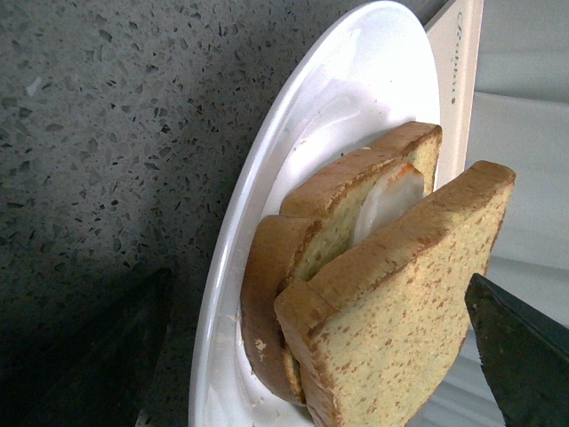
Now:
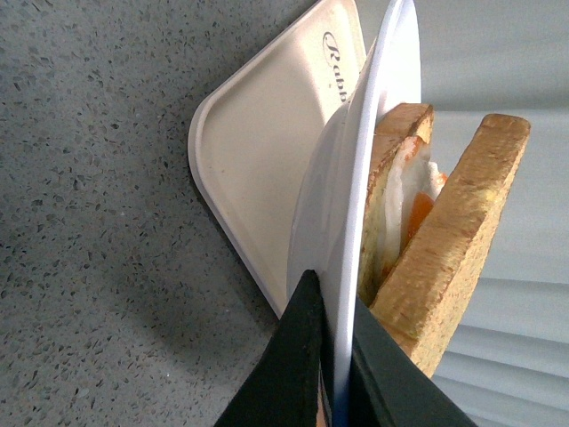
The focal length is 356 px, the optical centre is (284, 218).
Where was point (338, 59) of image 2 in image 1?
[459, 38]
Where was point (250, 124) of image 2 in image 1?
hidden
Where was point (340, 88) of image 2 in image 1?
[455, 65]
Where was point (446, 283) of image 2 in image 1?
moved
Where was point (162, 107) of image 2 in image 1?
hidden
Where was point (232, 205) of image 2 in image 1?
hidden
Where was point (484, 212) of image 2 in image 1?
moved
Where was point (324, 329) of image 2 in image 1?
on the gripper
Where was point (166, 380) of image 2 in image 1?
hidden
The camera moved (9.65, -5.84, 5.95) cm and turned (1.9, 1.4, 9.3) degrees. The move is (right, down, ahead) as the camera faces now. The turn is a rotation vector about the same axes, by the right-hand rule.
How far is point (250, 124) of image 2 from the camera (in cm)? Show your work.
Same point in image 1: hidden, so can't triangulate
Depth by eye ≈ 21.7 cm
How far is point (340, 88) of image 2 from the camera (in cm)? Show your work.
Same point in image 1: (455, 65)
Lens distortion: small
With the camera's turn undone = (455, 65) rotated by (-1.9, -1.4, -9.3) degrees = (417, 56)
Parallax in x = 417 - 340 = 77 px
Pixels from centre = 417 - 284 = 133 px
Depth = (focal length × move right - pixels from centre × move ahead) / parallax = (356 × 9.65 - 133 × 5.95) / 77 = (3435.4 - 791.35) / 77 = 2644.05 / 77 = 34.3 cm
